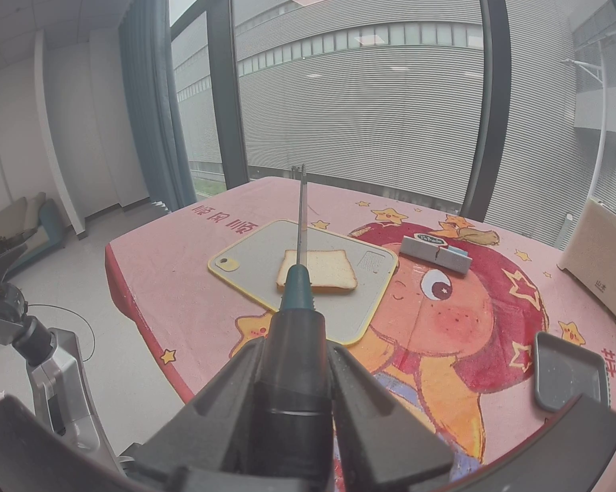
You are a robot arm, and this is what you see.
<question>Pixel (356,157) or pixel (138,196), farther from camera?
a: pixel (356,157)
b: pixel (138,196)</question>
<answer>b</answer>
<question>Give the depth of pixel (405,227) relative to the camera.
a: 8 inches
b: 16 inches</question>
<answer>b</answer>
<question>Need depth of pixel (427,310) from the camera.
a: 15 inches
b: 9 inches</question>
<answer>b</answer>
<question>Tell me how far into the scene pixel (192,65) sits, measured from the camera.
a: 22 inches
b: 11 inches
c: 46 inches</question>
<answer>c</answer>
<question>Could you estimate how far pixel (152,165) is from the camera?
a: 74 inches
b: 108 inches</question>
<answer>a</answer>
